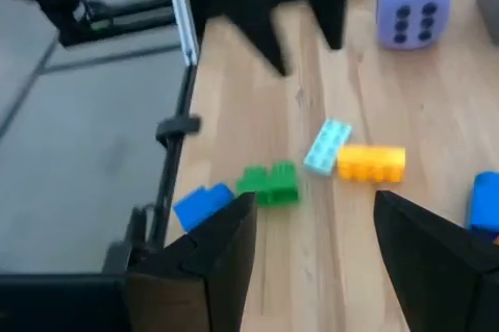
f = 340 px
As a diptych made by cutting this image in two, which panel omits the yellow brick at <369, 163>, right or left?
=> Left.
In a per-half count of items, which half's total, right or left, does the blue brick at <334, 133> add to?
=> Right.
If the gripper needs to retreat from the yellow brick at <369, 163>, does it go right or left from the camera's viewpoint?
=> Left.
